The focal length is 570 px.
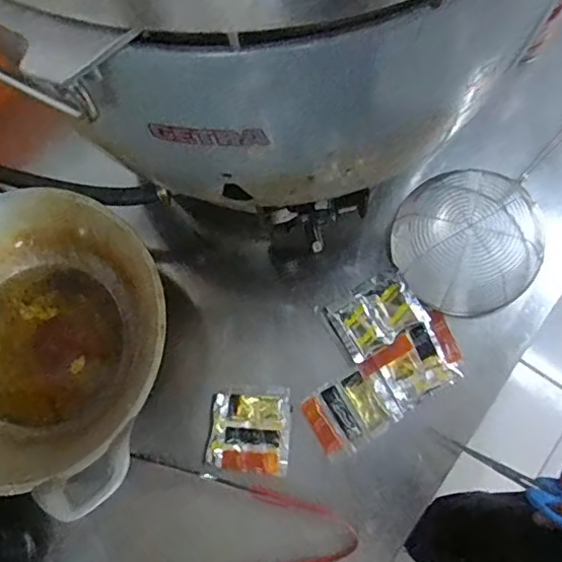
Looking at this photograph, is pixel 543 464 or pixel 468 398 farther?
pixel 543 464

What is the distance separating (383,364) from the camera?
1.906ft

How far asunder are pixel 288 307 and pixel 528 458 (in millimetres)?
1387

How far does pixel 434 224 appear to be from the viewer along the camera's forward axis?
57.8 cm

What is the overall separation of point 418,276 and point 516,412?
4.175 ft

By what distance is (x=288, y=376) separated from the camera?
58.8 centimetres

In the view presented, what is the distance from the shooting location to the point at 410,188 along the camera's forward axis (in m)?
0.67

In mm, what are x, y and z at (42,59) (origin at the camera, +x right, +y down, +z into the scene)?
(-108, -101, 259)

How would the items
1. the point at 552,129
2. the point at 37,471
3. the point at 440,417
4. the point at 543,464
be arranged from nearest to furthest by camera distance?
1. the point at 37,471
2. the point at 440,417
3. the point at 552,129
4. the point at 543,464

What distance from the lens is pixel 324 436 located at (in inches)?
22.39

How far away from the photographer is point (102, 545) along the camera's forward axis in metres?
0.56

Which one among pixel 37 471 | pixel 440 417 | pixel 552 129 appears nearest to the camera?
pixel 37 471

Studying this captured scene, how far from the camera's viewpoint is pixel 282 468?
1.836 ft

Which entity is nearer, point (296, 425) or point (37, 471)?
point (37, 471)

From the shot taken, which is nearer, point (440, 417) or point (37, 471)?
point (37, 471)

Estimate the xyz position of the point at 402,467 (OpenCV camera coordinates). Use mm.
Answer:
(118, 182, 557)

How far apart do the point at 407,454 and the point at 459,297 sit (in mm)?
168

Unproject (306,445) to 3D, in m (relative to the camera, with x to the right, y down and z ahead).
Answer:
(0.026, 0.164, 0.567)

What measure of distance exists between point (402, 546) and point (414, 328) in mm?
208

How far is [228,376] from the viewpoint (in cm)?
59.2

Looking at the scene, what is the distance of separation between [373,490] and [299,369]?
137 mm

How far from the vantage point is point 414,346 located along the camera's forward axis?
0.58 meters

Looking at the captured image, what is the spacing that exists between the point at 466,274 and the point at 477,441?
133.7 cm
